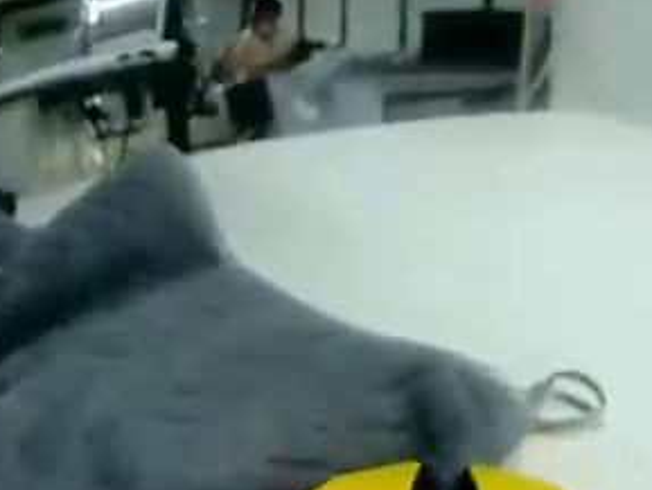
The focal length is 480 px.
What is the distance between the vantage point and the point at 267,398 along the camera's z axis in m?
0.154

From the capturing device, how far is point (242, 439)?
139 millimetres

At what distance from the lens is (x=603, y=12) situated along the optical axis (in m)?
2.159

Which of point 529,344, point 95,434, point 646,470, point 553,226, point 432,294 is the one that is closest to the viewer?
point 646,470

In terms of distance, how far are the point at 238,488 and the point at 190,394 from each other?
0.148 feet

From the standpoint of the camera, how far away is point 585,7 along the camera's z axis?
222.6cm

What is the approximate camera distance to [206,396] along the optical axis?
0.157 metres

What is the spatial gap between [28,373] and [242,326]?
98 millimetres

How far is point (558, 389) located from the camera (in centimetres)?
15.5

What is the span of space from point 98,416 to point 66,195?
14.99 inches

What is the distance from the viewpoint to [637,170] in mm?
448

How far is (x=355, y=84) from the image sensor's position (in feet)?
6.662

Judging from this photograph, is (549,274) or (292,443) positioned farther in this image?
(549,274)

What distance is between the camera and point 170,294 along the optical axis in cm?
20.9

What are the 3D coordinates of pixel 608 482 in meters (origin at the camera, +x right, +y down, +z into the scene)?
(0.081, 0.073, 0.113)

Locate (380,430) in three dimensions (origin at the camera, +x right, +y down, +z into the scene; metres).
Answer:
(0.015, 0.055, 0.134)

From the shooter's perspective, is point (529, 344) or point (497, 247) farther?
point (497, 247)

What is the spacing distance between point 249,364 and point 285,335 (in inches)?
0.76

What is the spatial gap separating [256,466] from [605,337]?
0.154m

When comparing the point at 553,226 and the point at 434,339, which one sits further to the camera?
the point at 553,226

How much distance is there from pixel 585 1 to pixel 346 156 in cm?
259.3

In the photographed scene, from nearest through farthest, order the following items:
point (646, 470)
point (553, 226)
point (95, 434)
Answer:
1. point (646, 470)
2. point (95, 434)
3. point (553, 226)

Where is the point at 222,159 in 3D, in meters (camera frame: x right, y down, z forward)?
(-0.119, -0.095, 0.524)
